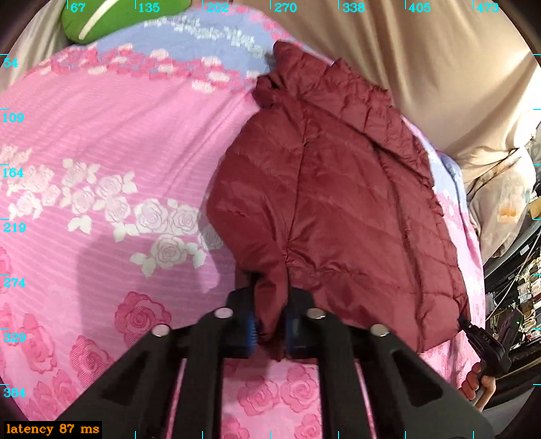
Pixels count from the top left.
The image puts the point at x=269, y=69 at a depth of 35.1 centimetres.
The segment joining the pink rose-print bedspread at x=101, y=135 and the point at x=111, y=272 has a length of 13.9 centimetres.
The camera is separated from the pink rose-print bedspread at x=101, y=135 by 14.1 centimetres.
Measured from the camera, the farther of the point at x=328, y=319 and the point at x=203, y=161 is the point at x=203, y=161.
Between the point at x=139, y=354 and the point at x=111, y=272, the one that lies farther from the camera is the point at x=111, y=272.
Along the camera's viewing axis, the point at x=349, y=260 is 17.5 centimetres out.
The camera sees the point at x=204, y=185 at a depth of 17.2 centimetres.
